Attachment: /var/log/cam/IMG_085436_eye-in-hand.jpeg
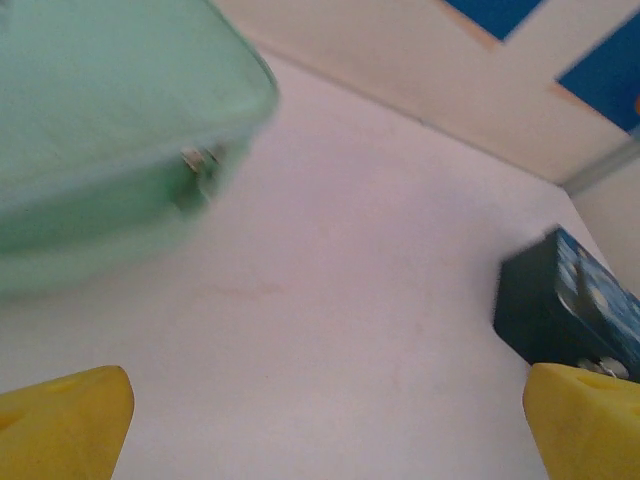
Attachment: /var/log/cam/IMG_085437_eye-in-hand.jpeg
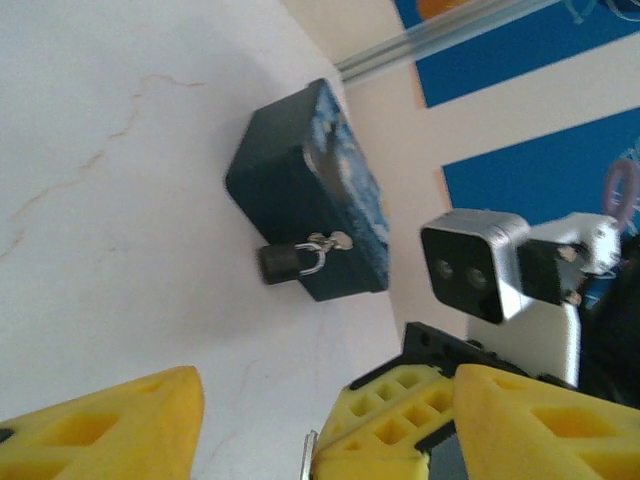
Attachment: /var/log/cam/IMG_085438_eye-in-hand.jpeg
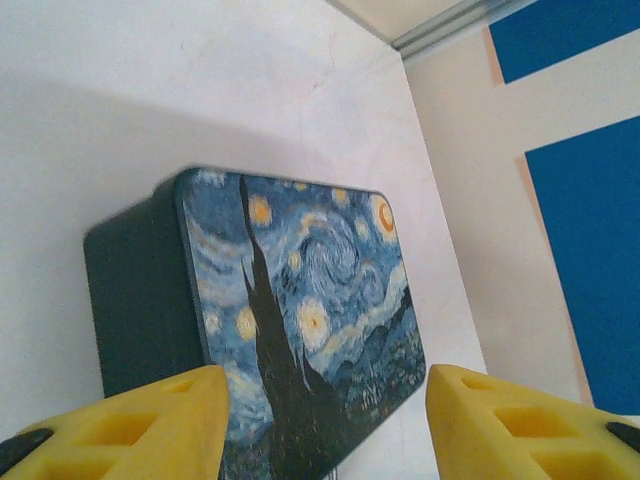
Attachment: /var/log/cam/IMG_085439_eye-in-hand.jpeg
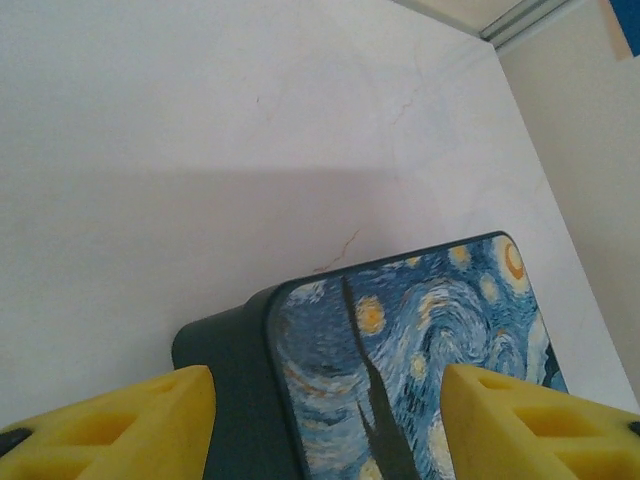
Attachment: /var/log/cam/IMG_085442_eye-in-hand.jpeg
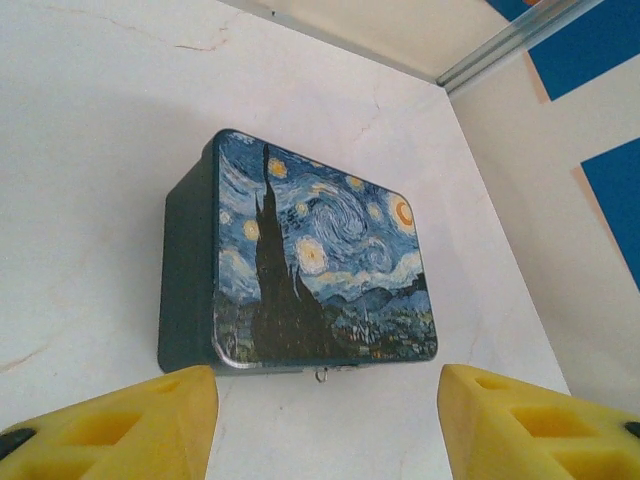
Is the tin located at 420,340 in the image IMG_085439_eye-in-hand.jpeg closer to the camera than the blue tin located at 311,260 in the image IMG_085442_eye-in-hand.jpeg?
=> Yes.
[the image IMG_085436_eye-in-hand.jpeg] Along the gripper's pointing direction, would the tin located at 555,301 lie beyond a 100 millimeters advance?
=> Yes.
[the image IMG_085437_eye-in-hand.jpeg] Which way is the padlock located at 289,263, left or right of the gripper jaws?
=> Left.
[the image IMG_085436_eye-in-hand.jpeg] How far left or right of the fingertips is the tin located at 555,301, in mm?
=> Right 203 millimeters.
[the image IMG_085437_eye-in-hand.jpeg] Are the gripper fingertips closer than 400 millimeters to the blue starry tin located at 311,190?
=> Yes.
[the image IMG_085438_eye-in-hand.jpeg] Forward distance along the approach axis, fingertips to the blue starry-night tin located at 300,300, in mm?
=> 74 millimeters.
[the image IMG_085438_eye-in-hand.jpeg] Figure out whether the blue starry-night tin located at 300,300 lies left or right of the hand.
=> Left.
